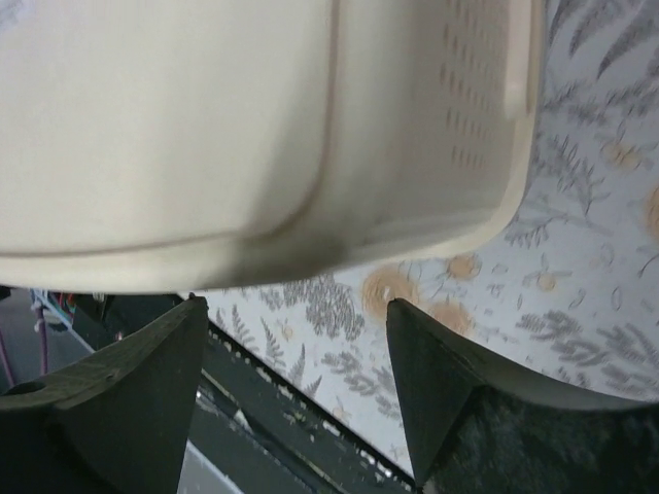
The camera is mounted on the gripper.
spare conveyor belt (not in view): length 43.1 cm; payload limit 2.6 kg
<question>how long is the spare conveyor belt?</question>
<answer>43.1 cm</answer>
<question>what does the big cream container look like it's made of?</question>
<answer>Molded plastic</answer>
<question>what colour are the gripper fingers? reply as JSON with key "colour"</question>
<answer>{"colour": "black"}</answer>
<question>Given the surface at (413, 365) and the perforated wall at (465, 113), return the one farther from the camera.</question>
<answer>perforated wall at (465, 113)</answer>
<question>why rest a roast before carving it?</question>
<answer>Resting lets the juices settle back through the meat, so less runs out when you cut it.</answer>
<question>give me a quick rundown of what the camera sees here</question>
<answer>A pale plastic bin or basket fills the upper part of the view, close to the camera and a bit blurry. Below it is a white surface with a printed leaf and flower pattern, with two black gripper fingers at the bottom edge. A dark edge and some cables show at the lower left.</answer>
